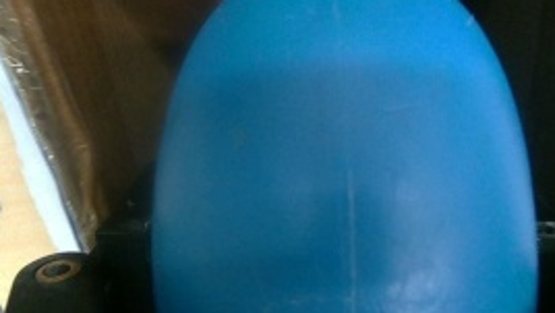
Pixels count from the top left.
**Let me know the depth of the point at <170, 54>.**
about 125 millimeters

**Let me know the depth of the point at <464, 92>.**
about 69 millimeters

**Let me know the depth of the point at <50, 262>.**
about 75 millimeters

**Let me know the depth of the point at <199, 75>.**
about 74 millimeters

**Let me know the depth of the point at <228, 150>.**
about 68 millimeters

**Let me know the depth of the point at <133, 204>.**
about 83 millimeters

